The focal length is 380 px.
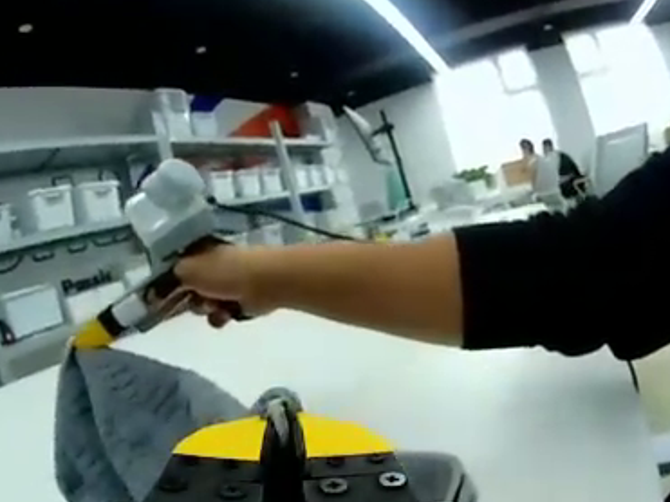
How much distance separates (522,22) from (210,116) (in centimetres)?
441.8

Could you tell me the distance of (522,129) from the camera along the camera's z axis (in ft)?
16.980

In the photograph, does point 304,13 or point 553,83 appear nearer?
point 304,13

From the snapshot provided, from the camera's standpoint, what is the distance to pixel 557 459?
0.227 m

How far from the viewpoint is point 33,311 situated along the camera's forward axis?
1736mm

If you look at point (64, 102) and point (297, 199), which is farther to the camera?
point (297, 199)

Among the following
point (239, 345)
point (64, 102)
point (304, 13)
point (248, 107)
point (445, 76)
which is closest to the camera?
point (239, 345)

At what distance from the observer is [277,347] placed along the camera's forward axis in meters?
0.676

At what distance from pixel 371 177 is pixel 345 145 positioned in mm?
709

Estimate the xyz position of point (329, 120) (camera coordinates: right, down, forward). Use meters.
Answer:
(-0.044, -1.943, 5.490)

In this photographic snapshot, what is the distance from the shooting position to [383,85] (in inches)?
225.74

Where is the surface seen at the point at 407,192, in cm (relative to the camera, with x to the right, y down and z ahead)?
(45.1, -35.7, 232.3)

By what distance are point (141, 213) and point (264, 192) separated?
338.7 cm

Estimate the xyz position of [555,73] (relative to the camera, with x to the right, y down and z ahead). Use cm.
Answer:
(355.0, -268.0, 479.0)

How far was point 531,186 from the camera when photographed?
332.6 cm

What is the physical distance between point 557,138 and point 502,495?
610.7cm

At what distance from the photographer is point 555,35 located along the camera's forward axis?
4541 mm

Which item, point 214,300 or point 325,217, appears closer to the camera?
point 214,300

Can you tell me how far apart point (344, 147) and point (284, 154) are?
2.639 meters

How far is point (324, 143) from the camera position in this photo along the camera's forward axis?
474.3 centimetres

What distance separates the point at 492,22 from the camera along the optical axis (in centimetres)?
420.2

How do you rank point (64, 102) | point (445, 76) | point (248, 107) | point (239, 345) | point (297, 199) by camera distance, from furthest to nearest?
point (445, 76), point (248, 107), point (297, 199), point (64, 102), point (239, 345)

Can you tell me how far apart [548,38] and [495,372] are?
6.316 metres
